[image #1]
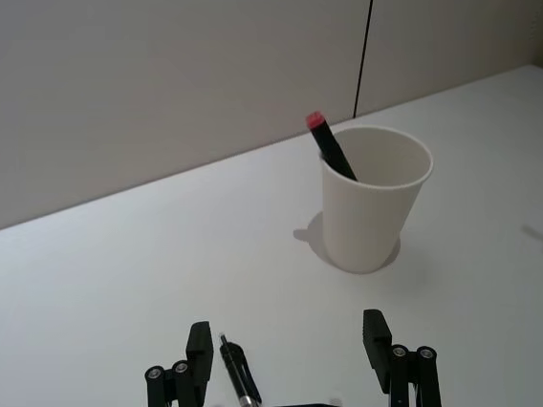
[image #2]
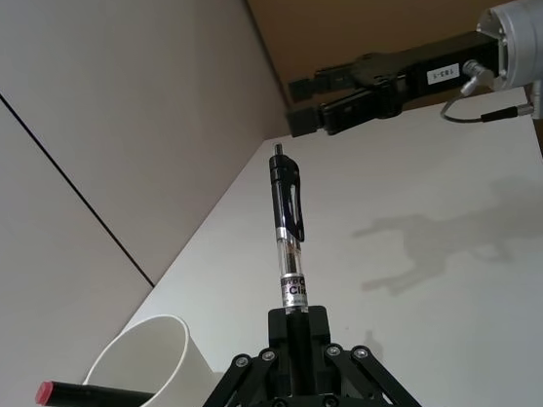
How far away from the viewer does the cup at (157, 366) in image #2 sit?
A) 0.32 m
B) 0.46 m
A
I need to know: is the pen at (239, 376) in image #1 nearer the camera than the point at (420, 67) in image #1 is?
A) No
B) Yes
B
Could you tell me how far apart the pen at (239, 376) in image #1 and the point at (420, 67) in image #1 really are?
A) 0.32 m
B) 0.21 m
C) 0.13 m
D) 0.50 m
D
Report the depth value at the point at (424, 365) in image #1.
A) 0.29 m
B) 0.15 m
B
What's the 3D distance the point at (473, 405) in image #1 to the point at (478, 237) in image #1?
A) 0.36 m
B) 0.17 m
B
